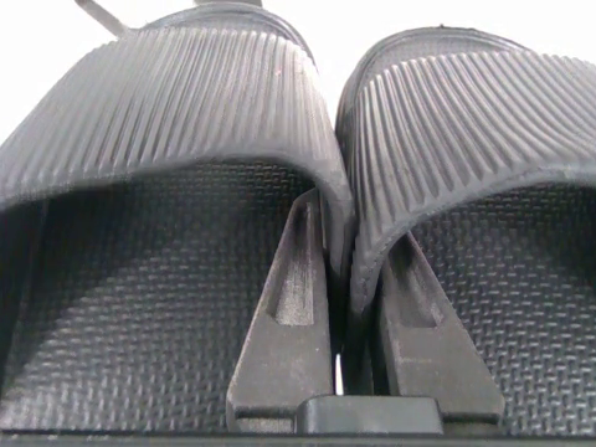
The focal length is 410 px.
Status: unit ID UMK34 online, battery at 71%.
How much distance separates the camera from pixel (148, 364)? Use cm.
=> 9.7 cm.
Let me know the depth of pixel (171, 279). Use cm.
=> 10.7 cm.
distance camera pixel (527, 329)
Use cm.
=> 10.2 cm.
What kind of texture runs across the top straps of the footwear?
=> The straps are covered in raised parallel ridges.
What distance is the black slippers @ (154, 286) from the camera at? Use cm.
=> 10.7 cm.
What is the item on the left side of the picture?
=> It is a dark slide-style slipper.
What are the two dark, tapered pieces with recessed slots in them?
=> Gripper fingers
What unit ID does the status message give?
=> UMK34
